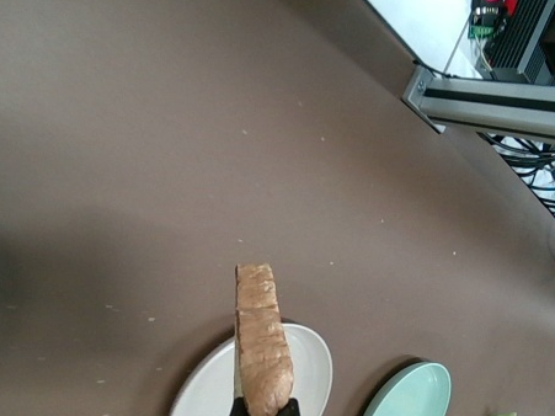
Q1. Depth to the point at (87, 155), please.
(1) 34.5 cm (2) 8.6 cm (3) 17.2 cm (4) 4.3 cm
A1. (1) 34.5 cm

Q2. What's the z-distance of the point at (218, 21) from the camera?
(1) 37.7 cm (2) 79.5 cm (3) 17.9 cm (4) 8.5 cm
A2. (1) 37.7 cm

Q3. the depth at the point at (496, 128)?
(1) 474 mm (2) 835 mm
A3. (1) 474 mm

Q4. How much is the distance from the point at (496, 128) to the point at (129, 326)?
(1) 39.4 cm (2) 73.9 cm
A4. (1) 39.4 cm

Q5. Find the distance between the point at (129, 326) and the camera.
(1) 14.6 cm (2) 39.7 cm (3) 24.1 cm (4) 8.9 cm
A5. (2) 39.7 cm

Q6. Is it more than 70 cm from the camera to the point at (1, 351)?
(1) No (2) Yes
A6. (1) No

